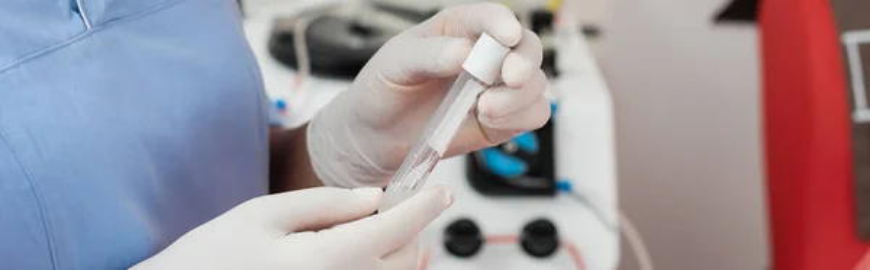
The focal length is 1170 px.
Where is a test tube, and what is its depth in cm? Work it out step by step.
Pixel: (447, 119)
Edges: (383, 211), (498, 42)
Size in the image = sqrt((498 - 383)**2 + (211 - 42)**2) = 204 px
True size ~ 12.1 cm
Distance from the camera = focal length * true size / size in the image = 1170 * 12.1 / 204 = 69.4 cm
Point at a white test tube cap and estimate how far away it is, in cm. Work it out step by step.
Pixel: (486, 58)
Edges: (477, 79), (493, 38)
Size in the image = sqrt((493 - 477)**2 + (79 - 38)**2) = 44 px
True size ~ 2.4 cm
Distance from the camera = focal length * true size / size in the image = 1170 * 2.4 / 44 = 63.8 cm
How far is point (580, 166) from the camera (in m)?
1.029
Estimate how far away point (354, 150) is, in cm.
80.8
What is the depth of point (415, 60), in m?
0.712
